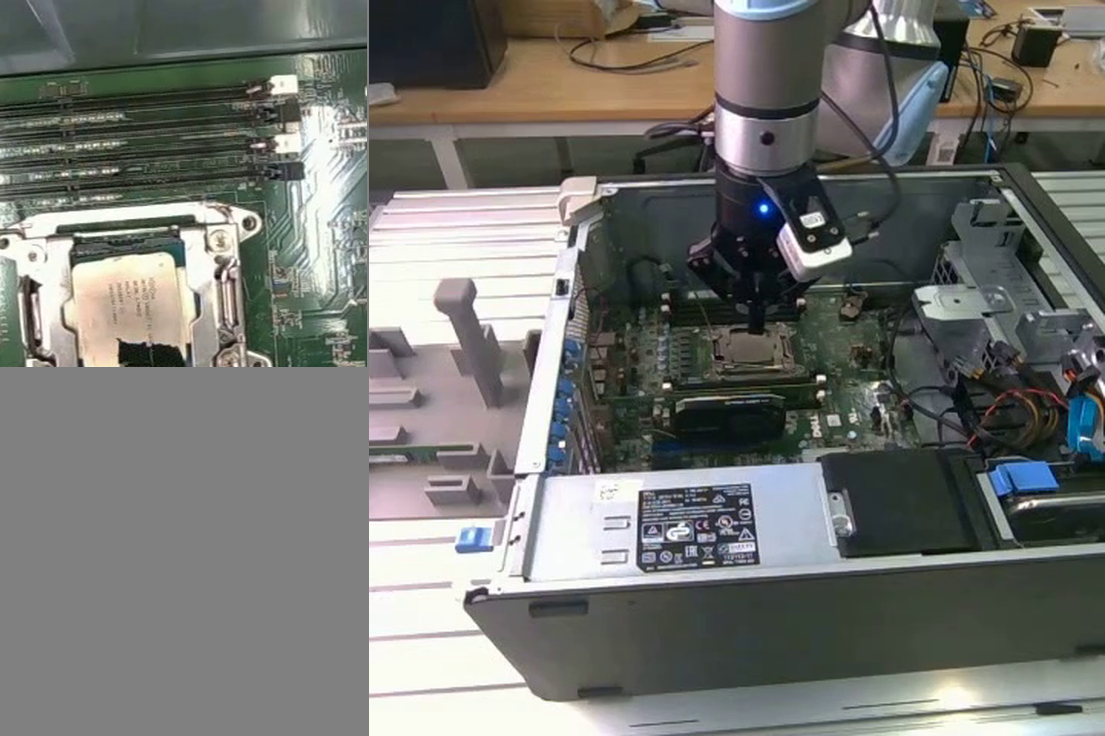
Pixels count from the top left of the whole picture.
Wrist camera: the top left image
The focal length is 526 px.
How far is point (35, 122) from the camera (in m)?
0.20
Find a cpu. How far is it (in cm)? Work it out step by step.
Location: (122, 299)
Edges: (71, 328), (186, 286)
Size in pixels = √((186 − 71)² + (328 − 286)²) = 122 px
Actual size ≈ 4.6 cm
Distance = focal length × actual size / size in pixels = 526 × 4.6 / 122 = 19.8 cm
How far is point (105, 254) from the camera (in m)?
0.20
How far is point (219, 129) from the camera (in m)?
0.20
